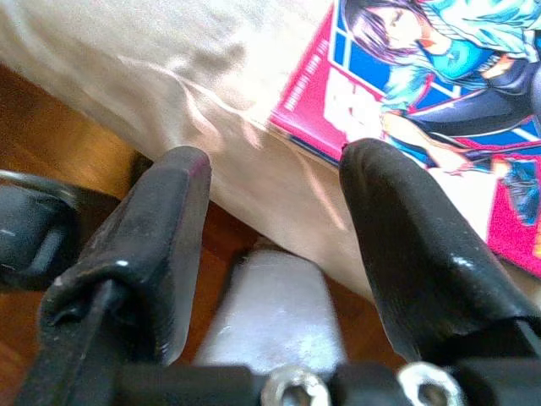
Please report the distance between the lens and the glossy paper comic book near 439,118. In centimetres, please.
~22.8 centimetres
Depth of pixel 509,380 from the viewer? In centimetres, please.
~4.9 centimetres
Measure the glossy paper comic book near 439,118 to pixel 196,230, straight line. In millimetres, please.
~211 millimetres
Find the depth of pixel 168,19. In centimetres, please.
~22.8 centimetres
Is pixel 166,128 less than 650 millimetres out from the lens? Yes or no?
yes
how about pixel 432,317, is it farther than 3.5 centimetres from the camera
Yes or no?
yes
